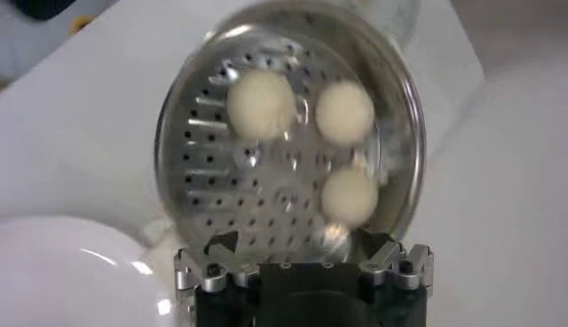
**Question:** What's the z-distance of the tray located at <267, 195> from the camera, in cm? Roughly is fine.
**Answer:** 34 centimeters.

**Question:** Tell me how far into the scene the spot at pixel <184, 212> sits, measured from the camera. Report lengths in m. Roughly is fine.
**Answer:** 0.31 meters.

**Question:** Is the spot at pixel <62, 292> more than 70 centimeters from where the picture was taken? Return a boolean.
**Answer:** False

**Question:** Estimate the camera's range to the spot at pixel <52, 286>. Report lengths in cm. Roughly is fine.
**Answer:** 38 centimeters.

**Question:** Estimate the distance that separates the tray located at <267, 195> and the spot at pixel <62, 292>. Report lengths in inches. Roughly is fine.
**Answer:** 12 inches.

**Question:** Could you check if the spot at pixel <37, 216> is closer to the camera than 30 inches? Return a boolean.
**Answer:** True

